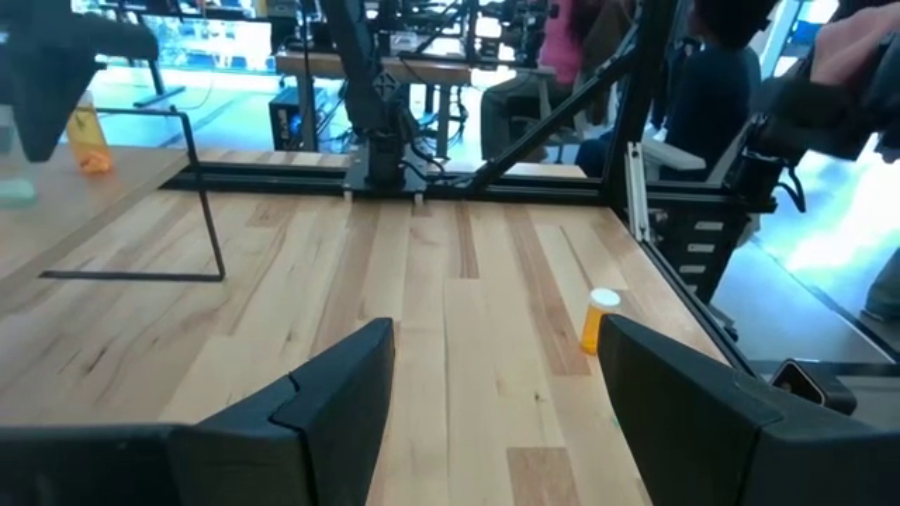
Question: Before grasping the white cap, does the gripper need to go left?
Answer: No

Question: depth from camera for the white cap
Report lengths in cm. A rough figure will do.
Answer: 42 cm

